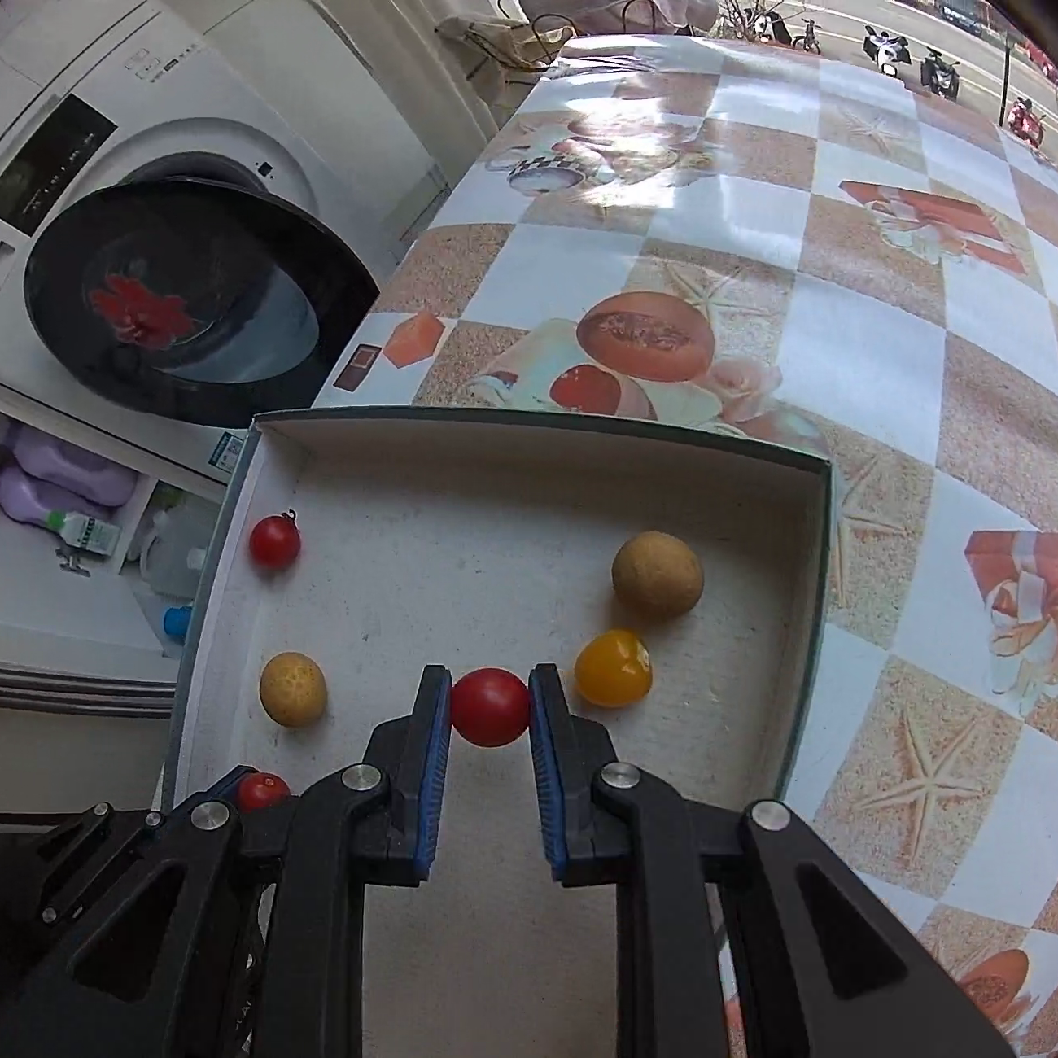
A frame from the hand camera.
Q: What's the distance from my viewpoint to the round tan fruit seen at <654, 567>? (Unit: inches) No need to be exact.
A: Approximately 5 in.
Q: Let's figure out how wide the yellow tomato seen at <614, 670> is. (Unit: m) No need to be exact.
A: Approximately 0.02 m.
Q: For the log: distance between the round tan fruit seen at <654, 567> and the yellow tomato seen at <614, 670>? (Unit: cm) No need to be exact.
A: Approximately 3 cm.
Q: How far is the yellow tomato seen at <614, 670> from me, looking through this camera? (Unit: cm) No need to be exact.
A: Approximately 13 cm.
